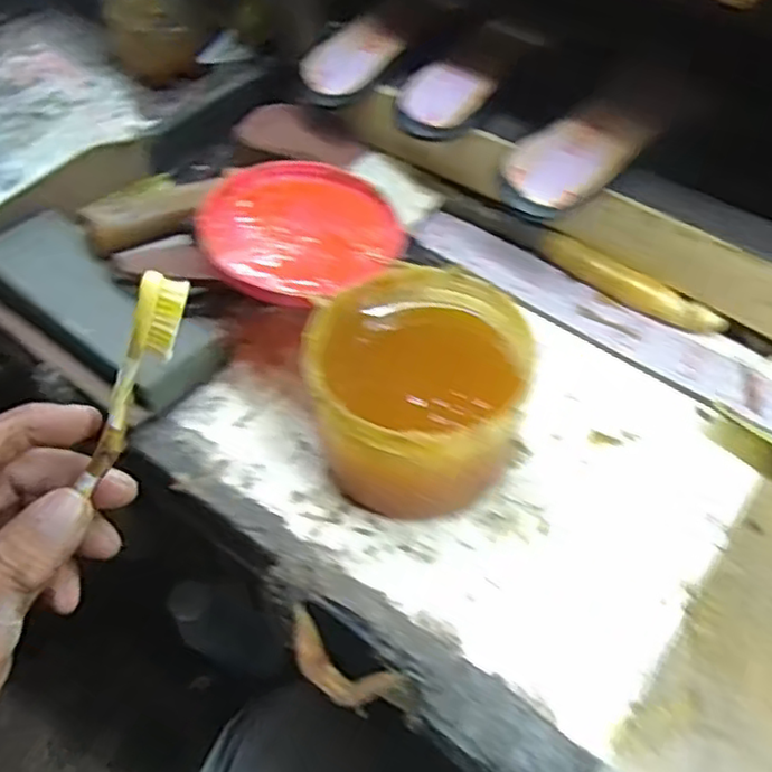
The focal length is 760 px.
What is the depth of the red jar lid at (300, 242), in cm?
46.0
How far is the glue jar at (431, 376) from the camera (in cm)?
42.7
